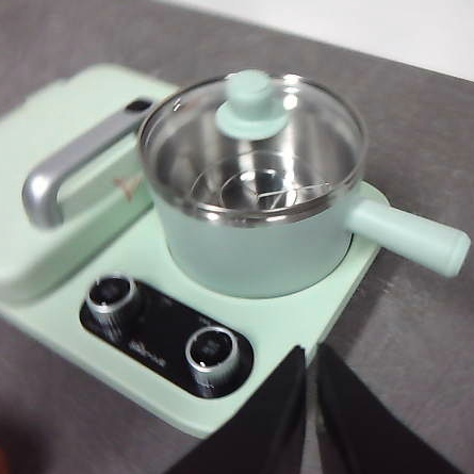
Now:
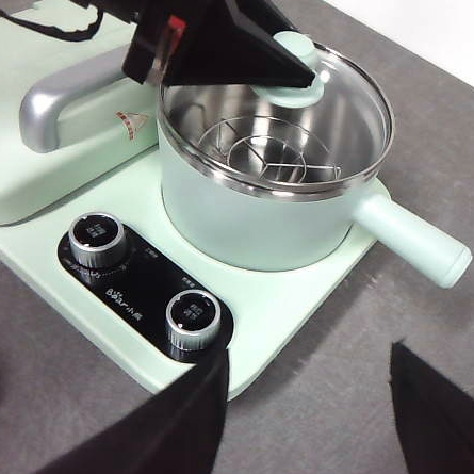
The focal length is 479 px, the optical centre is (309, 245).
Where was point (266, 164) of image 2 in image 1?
[258, 196]
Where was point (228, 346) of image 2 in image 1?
[251, 374]
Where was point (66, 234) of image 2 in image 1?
[84, 300]
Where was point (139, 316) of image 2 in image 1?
[163, 363]
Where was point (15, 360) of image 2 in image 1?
[60, 428]
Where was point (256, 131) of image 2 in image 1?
[242, 168]
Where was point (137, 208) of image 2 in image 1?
[146, 262]
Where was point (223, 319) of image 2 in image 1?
[240, 349]
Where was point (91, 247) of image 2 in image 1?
[108, 307]
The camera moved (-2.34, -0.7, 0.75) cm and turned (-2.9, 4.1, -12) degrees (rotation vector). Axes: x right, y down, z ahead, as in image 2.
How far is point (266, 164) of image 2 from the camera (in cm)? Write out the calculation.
Match in image 1: (258, 196)
Lens distortion: small
Corrected for the turn = (258, 196) rotated by (2.9, -4.1, 12) degrees = (237, 158)
Shift in x = 237 - 266 = -29 px
Pixels from centre = 237 - 309 = -72 px
Depth = (focal length × move right - pixels from centre × move ahead) / shift = (479 × (-2.34) - (-72) × 0.75) / (-29) = (-1120.86 - (-54)) / (-29) = -1066.86 / (-29) = 36.8 cm
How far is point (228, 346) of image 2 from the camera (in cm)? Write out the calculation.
Match in image 1: (251, 374)
Lens distortion: small
Corrected for the turn = (251, 374) rotated by (2.9, -4.1, 12) degrees = (194, 332)
Shift in x = 194 - 228 = -34 px
Pixels from centre = 194 - 309 = -115 px
Depth = (focal length × move right - pixels from centre × move ahead) / shift = (479 × (-2.34) - (-115) × 0.75) / (-34) = (-1120.86 - (-86.25)) / (-34) = -1034.61 / (-34) = 30.4 cm
